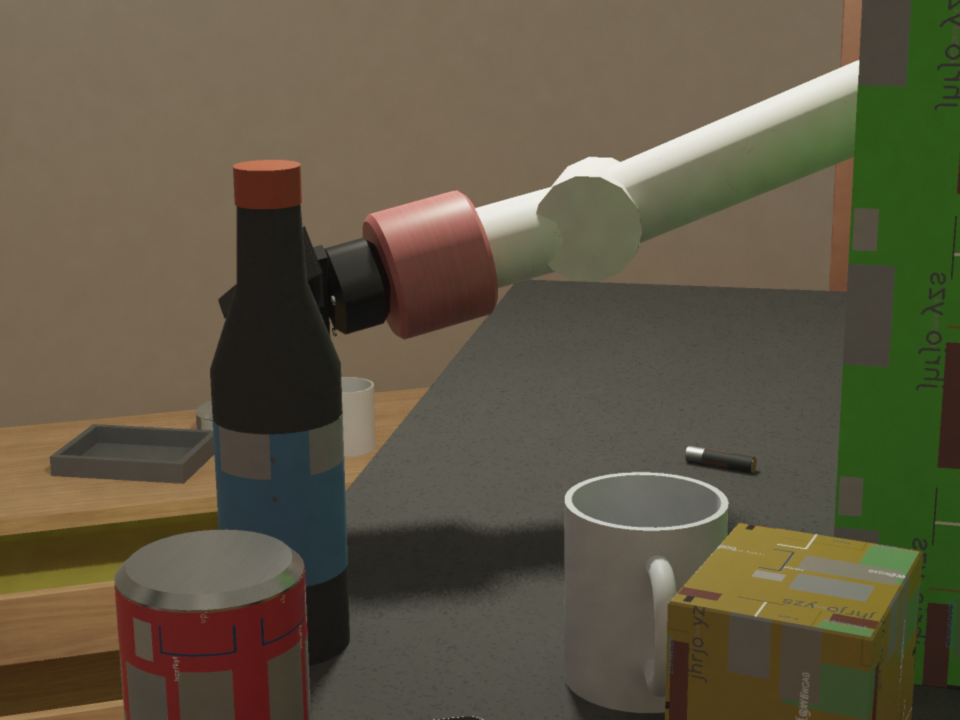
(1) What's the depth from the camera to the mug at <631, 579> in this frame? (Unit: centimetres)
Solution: 70.5 centimetres
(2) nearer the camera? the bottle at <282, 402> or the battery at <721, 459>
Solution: the bottle
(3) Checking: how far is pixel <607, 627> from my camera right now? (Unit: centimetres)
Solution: 71.5 centimetres
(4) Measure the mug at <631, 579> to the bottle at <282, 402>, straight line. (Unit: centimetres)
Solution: 17.2 centimetres
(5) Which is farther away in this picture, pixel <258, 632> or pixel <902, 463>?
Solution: pixel <902, 463>
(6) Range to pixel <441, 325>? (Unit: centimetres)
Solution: 89.2 centimetres
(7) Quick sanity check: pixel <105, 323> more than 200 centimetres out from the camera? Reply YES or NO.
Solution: YES
